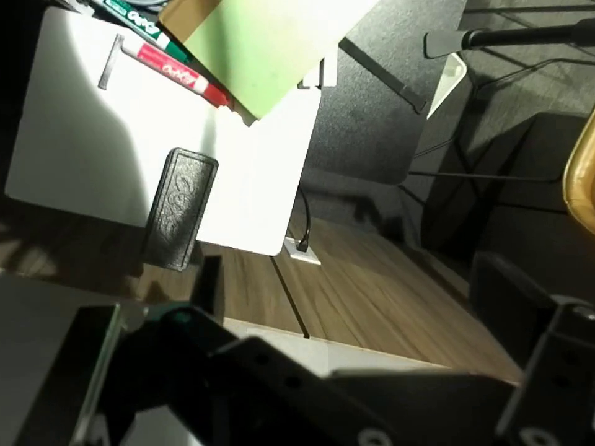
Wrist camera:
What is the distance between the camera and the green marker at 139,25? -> 17.7 inches
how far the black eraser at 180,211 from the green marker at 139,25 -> 7.6 inches
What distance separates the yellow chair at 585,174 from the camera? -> 37.4 inches
